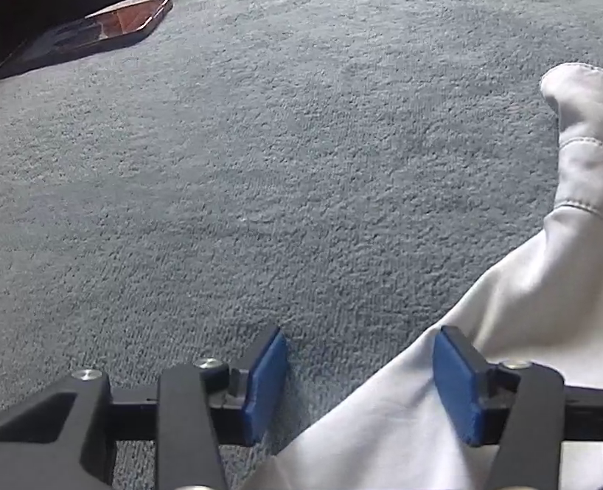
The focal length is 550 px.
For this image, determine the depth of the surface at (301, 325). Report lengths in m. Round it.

0.16 m.

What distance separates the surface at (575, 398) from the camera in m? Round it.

0.09 m.

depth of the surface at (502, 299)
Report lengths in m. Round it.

0.15 m.

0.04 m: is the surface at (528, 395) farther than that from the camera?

Yes.

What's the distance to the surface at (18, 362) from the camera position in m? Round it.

0.17 m.

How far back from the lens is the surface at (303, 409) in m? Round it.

0.15 m.

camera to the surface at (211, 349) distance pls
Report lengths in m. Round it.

0.16 m.

